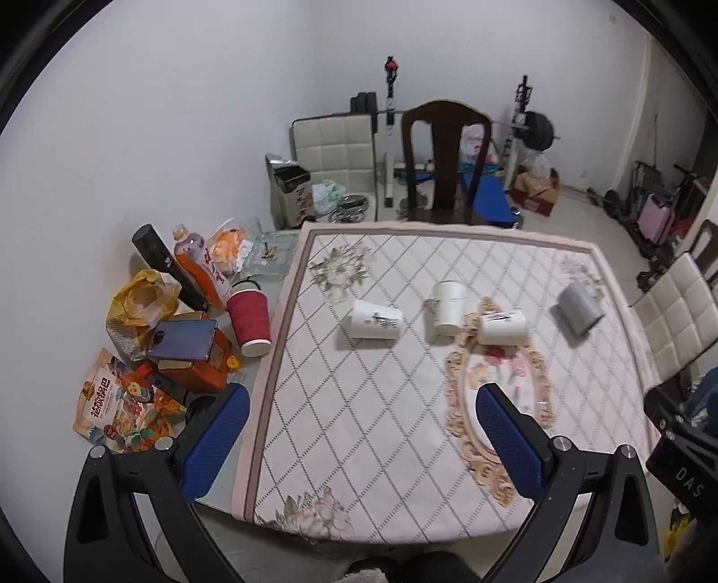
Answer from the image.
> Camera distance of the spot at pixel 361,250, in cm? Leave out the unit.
66.2
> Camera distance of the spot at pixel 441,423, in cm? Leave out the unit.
41.7
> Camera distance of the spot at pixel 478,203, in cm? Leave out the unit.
155.8
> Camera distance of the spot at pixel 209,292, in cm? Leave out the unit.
53.5
